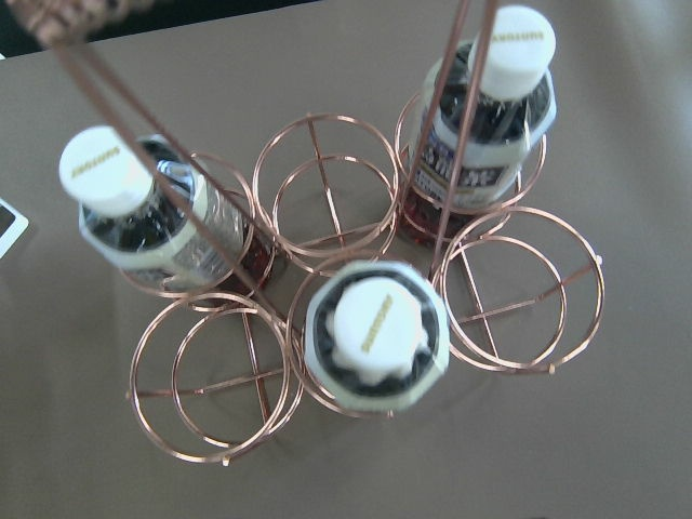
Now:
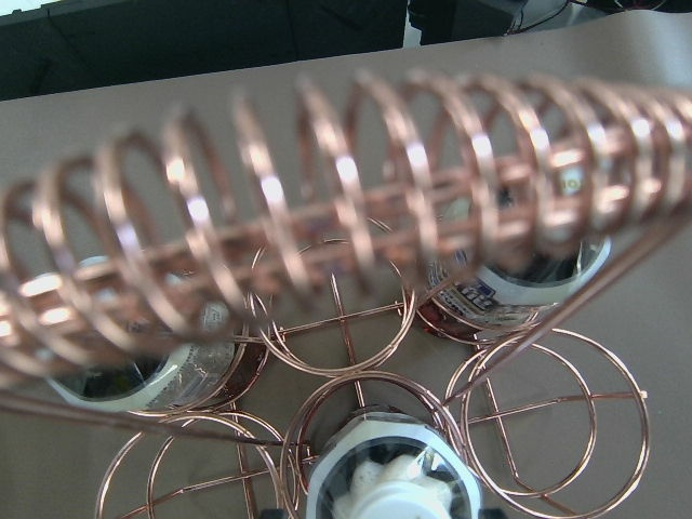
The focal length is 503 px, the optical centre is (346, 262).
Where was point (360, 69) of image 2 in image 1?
out of view
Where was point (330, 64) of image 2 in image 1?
out of view
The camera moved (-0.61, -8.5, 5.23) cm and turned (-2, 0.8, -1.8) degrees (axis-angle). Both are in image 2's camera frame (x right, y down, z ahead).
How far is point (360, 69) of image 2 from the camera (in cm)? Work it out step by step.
Same point in image 1: out of view, so can't triangulate
Depth ≈ 40.6 cm
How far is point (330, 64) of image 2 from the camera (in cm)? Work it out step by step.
Same point in image 1: out of view, so can't triangulate
Depth ≈ 40.7 cm
